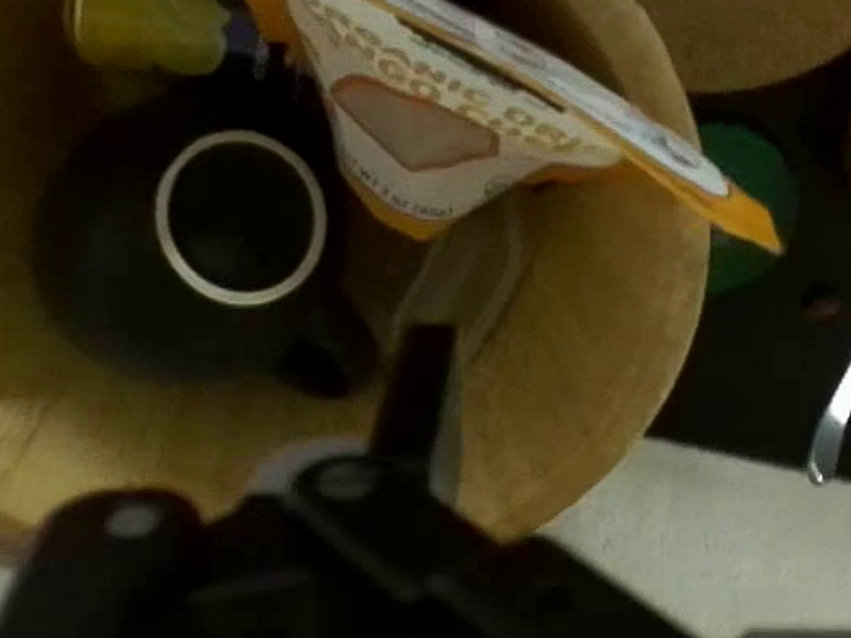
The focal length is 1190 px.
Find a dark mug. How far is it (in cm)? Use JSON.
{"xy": [186, 233], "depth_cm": 38.9}
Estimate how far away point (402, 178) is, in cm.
37.8
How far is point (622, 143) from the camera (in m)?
0.26
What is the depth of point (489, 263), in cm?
45.7
